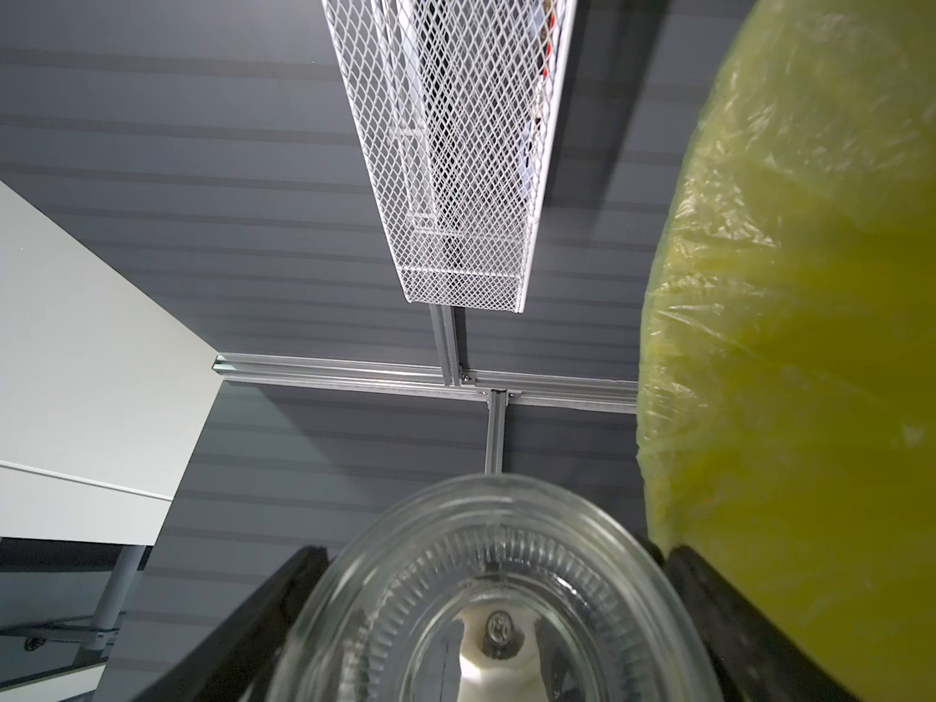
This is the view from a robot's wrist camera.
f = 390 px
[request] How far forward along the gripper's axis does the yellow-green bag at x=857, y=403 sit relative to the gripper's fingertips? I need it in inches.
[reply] 3.0 in.
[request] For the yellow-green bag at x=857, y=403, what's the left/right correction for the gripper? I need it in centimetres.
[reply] Right by 14.9 cm.
